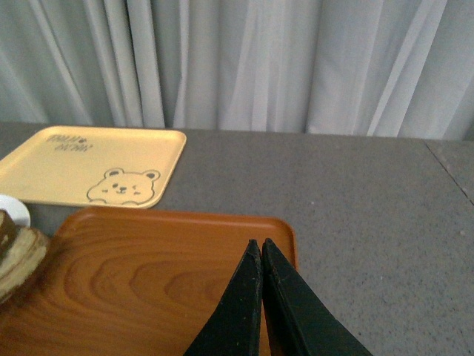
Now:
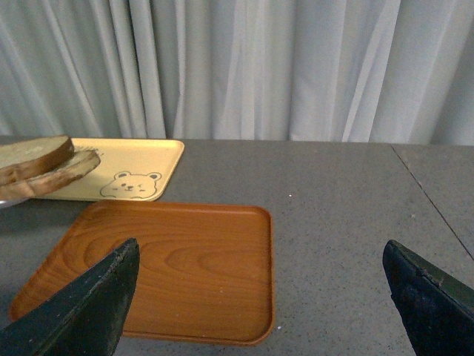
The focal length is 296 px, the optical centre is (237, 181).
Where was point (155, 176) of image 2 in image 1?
[152, 175]
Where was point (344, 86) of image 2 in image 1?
[376, 71]
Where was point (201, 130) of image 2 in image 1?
[205, 118]
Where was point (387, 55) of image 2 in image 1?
[433, 35]
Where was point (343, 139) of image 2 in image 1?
[368, 133]
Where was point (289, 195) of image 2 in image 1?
[312, 202]
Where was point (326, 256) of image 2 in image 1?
[363, 287]
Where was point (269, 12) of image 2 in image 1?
out of view
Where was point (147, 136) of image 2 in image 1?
[143, 125]
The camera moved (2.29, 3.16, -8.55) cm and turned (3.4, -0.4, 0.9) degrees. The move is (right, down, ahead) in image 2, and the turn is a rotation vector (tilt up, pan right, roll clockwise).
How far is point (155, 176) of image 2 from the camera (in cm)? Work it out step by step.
Same point in image 1: (152, 175)
Lens distortion: small
Corrected for the turn = (152, 175) rotated by (-3.4, 0.4, -0.9) degrees = (154, 194)
Disparity in y = 194 - 176 = 18 px
Pixels from centre = 194 - 181 = 13 px
Depth = (focal length * move down - pixels from centre * move ahead) / disparity = (296 * 3.16 - 13 * (-8.55)) / 18 = (935.36 - (-111.15)) / 18 = 1046.51 / 18 = 58.1 cm
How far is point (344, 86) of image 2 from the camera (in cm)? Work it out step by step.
Same point in image 1: (376, 71)
Lens distortion: small
Corrected for the turn = (376, 71) rotated by (-3.4, 0.4, -0.9) degrees = (374, 88)
Disparity in x = 374 - 344 = 30 px
Pixels from centre = 374 - 237 = 137 px
Depth = (focal length * move right - pixels from centre * move ahead) / disparity = (296 * 2.29 - 137 * (-8.55)) / 30 = (677.84 - (-1171.35)) / 30 = 1849.19 / 30 = 61.6 cm
